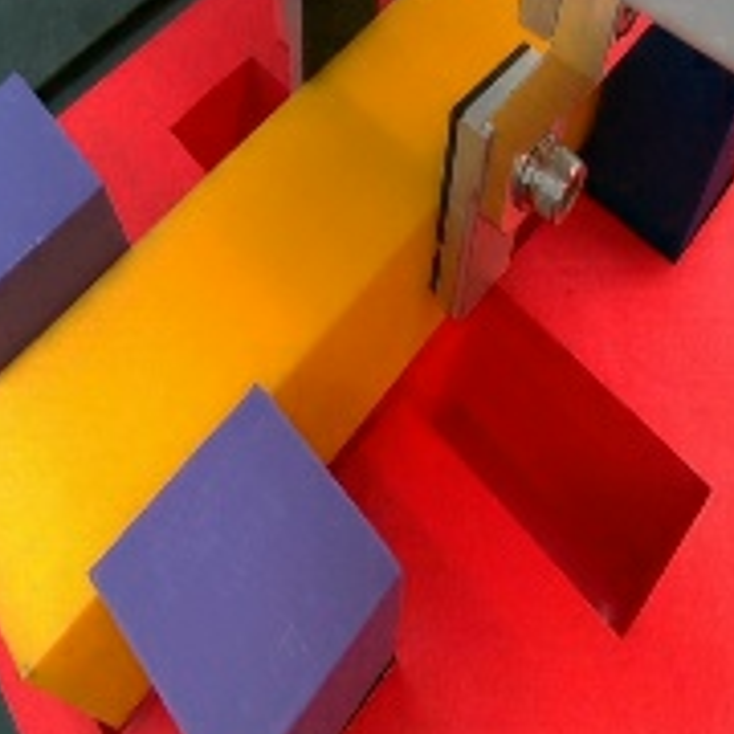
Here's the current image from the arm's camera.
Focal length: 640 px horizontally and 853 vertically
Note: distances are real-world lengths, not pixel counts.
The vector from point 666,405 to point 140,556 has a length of 11.8 cm.
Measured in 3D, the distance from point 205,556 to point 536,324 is 10.0 cm.
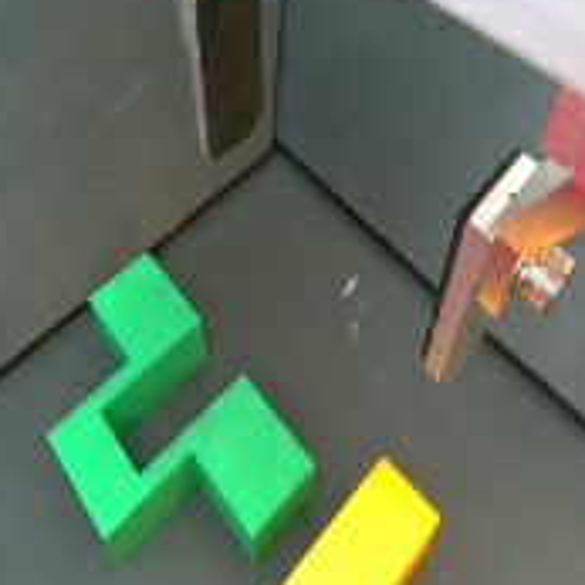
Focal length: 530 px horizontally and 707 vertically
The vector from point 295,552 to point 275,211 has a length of 20.2 cm.
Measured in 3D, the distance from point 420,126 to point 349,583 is 22.0 cm.
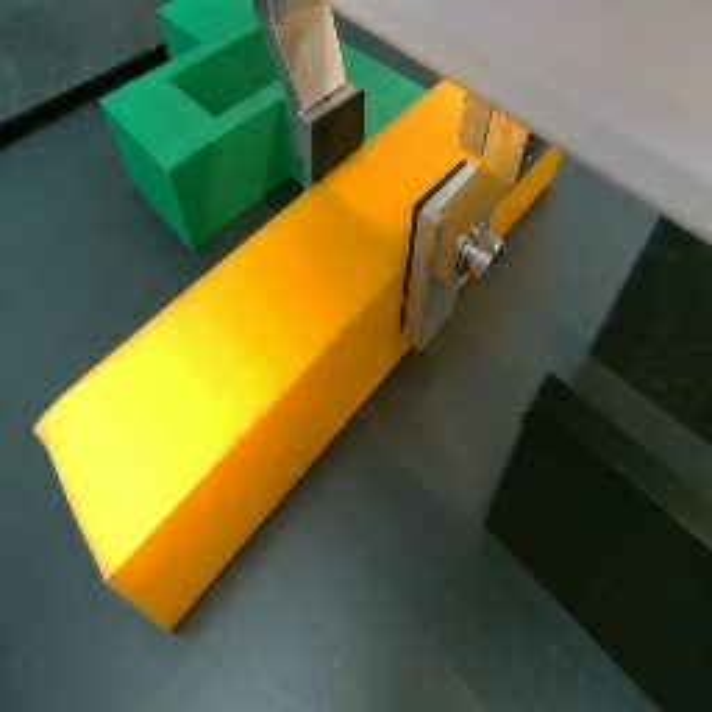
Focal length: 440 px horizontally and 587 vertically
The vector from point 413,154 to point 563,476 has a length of 8.7 cm.
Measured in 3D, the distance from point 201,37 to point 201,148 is 8.0 cm.
